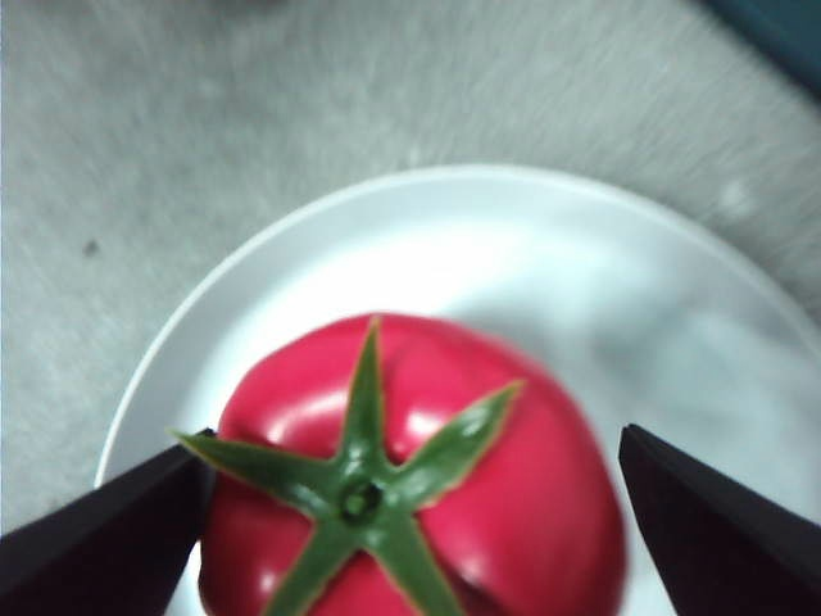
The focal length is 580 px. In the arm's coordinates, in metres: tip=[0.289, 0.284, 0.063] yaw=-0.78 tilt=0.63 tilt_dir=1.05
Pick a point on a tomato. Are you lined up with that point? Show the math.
Tomato: at (411, 488)
Where the gripper would land if lowered vertically: (425, 445)
Error right in the image ≈ 0.004 m
Error up in the image ≈ -0.006 m
Image right, in the arm's axes = (cos(yaw), sin(yaw)) = (cos(-0.78), sin(-0.78)) = (0.711, -0.703)
Image up, in the arm's axes = (-sin(yaw), cos(yaw)) = (0.703, 0.711)
Move = error right * image right + error up * image up = 0.004 * (0.711, -0.703) + (-0.006) * (0.703, 0.711) = (-0.001, -0.007) m
Target = tip + move = (0.289, 0.284) + (-0.001, -0.007) = (0.288, 0.277) m
Distance to move = sqrt((-0.001)^2 + (-0.007)^2) = 0.007 m
Lined up (within 0.02 m)? 0.007 < 0.02, so yes
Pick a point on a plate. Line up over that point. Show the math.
Plate: at (513, 245)
Where the gripper would land if lowered vertically: (425, 445)
Error right in the image ≈ 0.019 m
Error up in the image ≈ 0.053 m
Image right, in the arm's axes = (cos(yaw), sin(yaw)) = (cos(-0.78), sin(-0.78)) = (0.711, -0.703)
Image up, in the arm's axes = (-sin(yaw), cos(yaw)) = (0.703, 0.711)
Move = error right * image right + error up * image up = 0.019 * (0.711, -0.703) + 0.053 * (0.703, 0.711) = (0.051, 0.024) m
Target = tip + move = (0.289, 0.284) + (0.051, 0.024) = (0.340, 0.308) m
Distance to move = sqrt(0.051^2 + 0.024^2) = 0.056 m
Lined up to begin with (within 0.02 m)? 0.056 >= 0.02, so no
